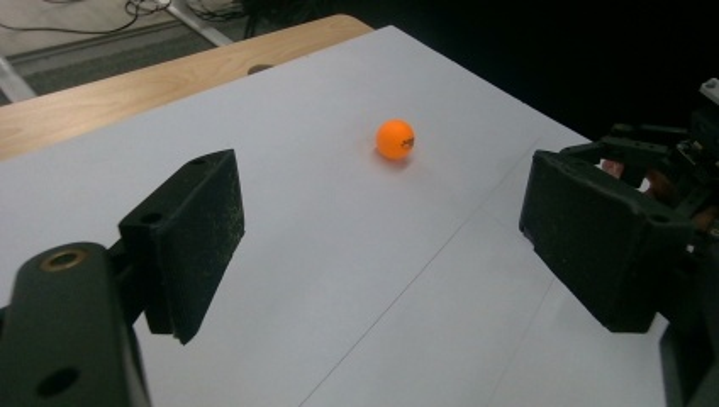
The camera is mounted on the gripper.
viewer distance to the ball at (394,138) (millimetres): 366
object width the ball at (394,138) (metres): 0.039
